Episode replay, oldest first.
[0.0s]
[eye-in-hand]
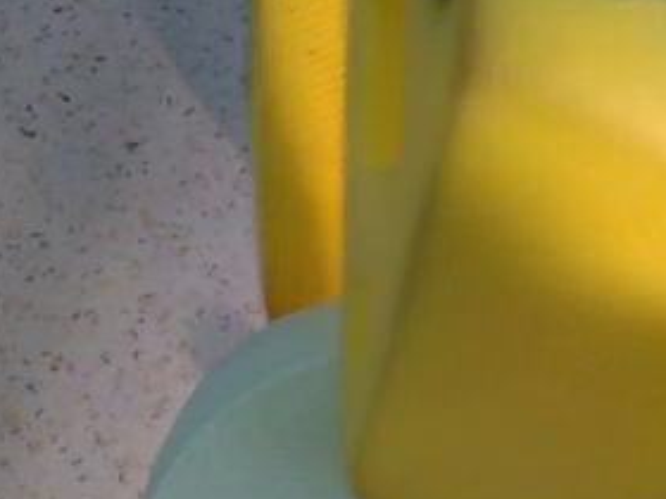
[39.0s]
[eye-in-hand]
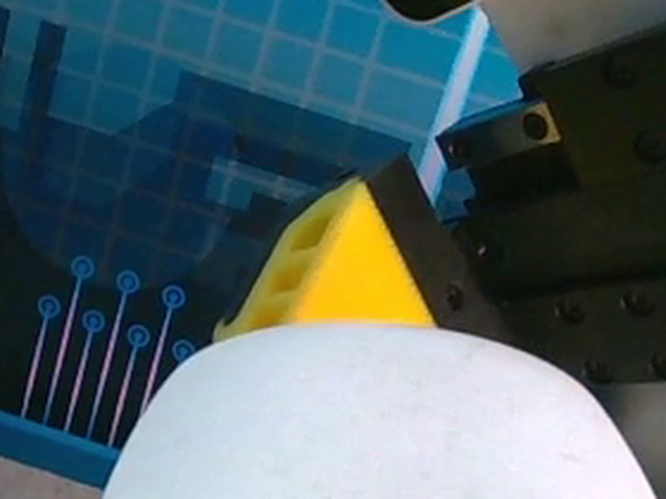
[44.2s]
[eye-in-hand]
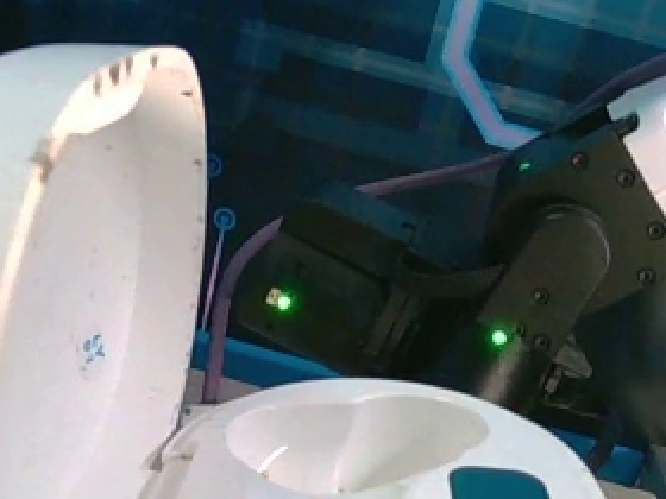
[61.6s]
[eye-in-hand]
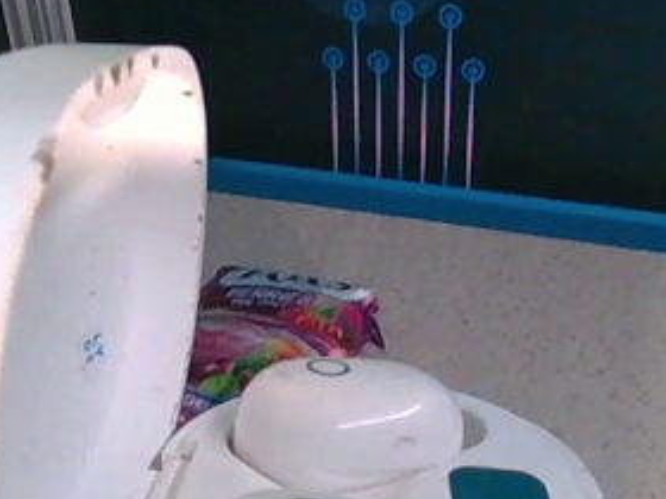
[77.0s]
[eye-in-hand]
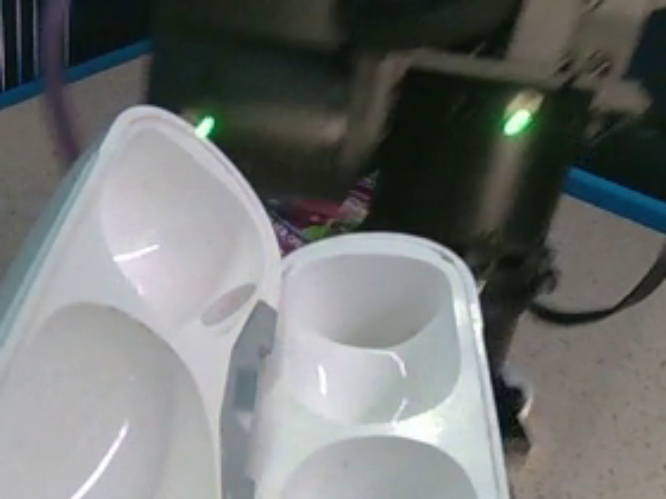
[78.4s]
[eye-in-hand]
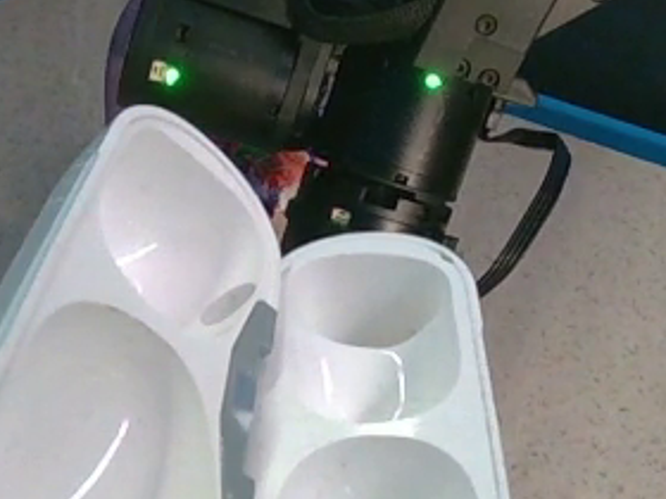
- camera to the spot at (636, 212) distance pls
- 25.2 inches.
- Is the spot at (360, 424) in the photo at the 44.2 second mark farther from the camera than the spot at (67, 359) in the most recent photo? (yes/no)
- Yes.
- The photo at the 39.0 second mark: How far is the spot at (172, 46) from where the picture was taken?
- 26.2 inches.
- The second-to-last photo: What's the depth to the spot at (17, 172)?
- 25.4 inches.
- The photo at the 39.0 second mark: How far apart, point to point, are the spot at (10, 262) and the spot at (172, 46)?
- 8.3 inches.
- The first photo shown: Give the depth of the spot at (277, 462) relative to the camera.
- 2.7 inches.
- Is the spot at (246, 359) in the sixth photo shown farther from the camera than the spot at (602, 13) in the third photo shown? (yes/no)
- No.
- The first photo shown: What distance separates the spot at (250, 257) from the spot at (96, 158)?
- 2.3 inches.
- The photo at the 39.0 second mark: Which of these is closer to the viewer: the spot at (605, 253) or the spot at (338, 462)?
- The spot at (338, 462).
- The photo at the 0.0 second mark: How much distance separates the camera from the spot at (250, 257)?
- 10.5 inches.
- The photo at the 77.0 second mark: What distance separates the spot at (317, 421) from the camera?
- 3.0 inches.
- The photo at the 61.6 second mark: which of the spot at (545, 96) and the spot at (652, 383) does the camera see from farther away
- The spot at (545, 96).
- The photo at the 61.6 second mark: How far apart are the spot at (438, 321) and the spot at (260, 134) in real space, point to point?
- 11.3 inches.
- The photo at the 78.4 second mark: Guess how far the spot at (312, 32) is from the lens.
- 11.6 inches.
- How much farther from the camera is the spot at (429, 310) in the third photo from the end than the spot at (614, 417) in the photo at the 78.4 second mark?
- 3.9 inches.
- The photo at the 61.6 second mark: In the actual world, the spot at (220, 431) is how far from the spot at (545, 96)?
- 24.6 inches.
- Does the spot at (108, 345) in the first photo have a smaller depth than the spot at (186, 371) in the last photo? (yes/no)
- No.
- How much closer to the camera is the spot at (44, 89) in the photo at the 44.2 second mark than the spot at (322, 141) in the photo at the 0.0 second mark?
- 1.6 inches.
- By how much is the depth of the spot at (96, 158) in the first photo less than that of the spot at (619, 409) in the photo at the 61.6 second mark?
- 7.9 inches.
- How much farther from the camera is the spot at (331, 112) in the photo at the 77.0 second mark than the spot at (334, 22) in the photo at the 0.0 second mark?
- 5.2 inches.
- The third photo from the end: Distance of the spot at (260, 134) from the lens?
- 30.5 inches.
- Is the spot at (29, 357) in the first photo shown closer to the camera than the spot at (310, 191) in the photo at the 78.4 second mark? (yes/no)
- Yes.
